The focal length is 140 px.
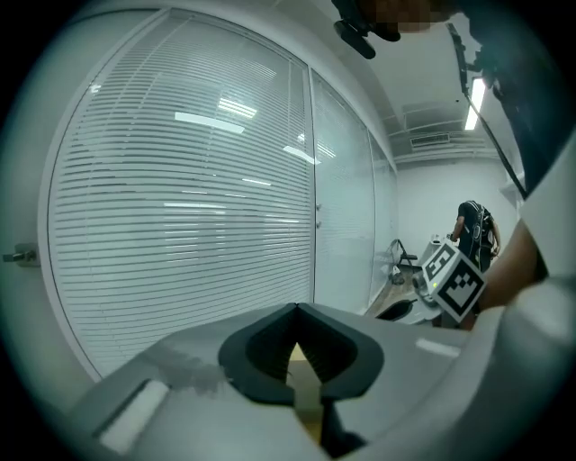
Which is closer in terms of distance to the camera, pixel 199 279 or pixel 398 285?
pixel 199 279

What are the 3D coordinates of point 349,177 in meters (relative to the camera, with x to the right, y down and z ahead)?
(0.485, -0.433, 1.008)

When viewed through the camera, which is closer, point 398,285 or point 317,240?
point 317,240

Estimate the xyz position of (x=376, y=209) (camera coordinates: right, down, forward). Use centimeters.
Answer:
(106.7, -26.8, 149.7)

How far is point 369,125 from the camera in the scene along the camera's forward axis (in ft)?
4.663

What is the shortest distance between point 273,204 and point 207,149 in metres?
0.333

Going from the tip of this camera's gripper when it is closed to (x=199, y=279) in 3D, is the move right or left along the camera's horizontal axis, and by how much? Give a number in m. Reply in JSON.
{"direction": "left", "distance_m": 0.312}

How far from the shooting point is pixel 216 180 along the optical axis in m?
0.423

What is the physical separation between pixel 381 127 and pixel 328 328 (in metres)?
3.216

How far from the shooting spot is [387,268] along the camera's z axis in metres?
2.148

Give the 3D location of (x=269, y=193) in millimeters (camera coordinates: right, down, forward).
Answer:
(-86, -162, 562)

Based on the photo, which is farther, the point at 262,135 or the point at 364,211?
the point at 364,211

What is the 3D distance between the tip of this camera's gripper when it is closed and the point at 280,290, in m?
0.555

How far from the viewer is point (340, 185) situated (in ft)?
3.002

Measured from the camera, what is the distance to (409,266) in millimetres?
2506

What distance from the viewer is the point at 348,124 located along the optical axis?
1.048 metres

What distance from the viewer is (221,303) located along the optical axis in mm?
440

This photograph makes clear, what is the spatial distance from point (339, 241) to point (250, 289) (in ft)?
2.213

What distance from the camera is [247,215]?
505 millimetres

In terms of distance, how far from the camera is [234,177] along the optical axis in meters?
0.463

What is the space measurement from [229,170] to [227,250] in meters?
0.292

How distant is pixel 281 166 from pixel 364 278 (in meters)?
1.377

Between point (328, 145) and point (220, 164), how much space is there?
72.5 centimetres

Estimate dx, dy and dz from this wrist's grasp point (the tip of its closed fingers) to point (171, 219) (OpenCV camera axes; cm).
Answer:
(-37.0, -9.0, 22.9)

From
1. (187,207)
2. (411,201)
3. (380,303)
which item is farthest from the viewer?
(411,201)

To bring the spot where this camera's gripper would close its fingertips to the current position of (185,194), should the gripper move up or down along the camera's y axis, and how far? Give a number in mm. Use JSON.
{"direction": "up", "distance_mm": 171}

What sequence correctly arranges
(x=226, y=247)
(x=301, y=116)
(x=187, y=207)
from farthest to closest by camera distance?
(x=301, y=116) → (x=226, y=247) → (x=187, y=207)
